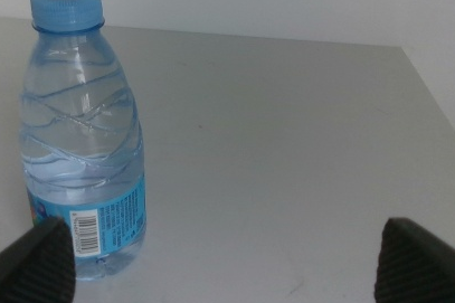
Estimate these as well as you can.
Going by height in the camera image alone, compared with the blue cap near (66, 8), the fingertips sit lower.
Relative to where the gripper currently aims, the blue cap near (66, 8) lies 2.5in left and 1.6in up.
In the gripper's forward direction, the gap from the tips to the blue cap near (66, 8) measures 4.5in.
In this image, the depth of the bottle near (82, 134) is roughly 9.5in.
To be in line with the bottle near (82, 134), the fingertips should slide 2.5in left.
